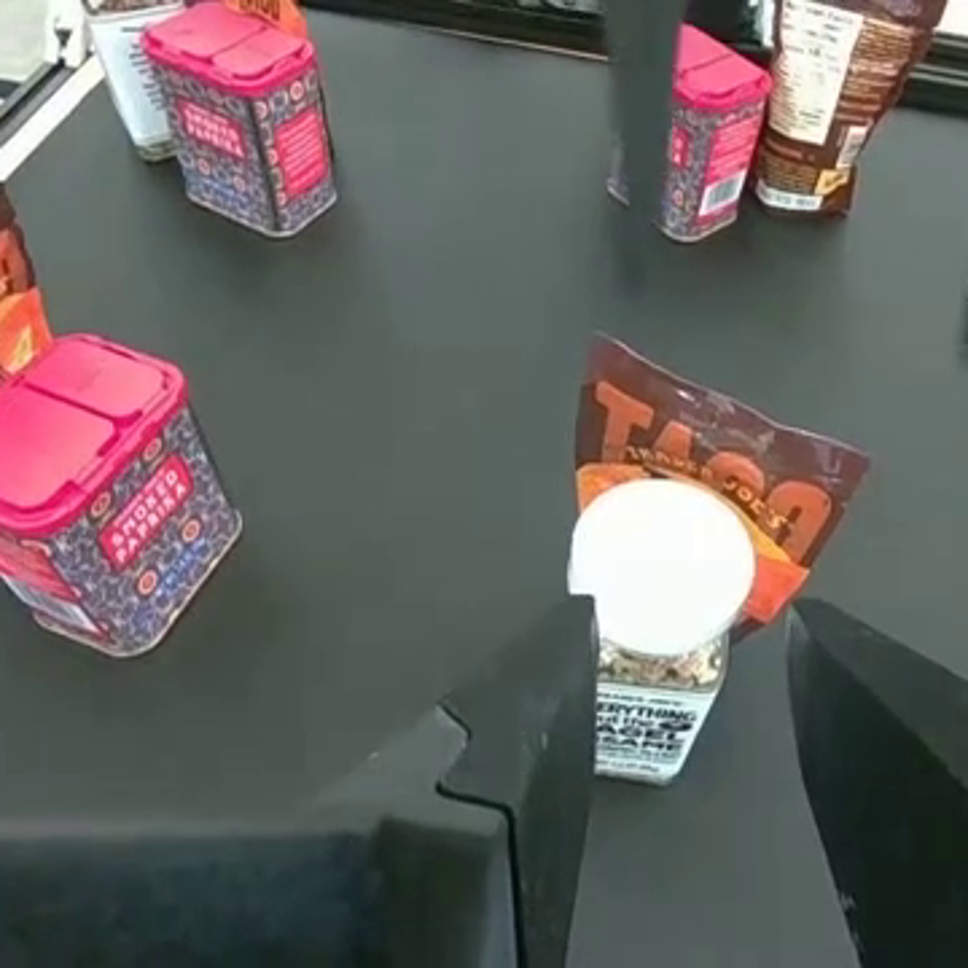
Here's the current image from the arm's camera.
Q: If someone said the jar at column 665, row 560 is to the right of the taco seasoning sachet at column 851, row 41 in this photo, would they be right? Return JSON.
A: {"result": "no"}
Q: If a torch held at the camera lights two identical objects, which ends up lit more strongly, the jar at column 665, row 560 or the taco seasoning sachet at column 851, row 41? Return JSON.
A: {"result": "the jar"}
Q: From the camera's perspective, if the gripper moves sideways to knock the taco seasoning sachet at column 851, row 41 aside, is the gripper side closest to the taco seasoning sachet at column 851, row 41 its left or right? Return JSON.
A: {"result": "right"}
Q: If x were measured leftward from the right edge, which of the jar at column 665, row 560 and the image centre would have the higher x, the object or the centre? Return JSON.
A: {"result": "the centre"}
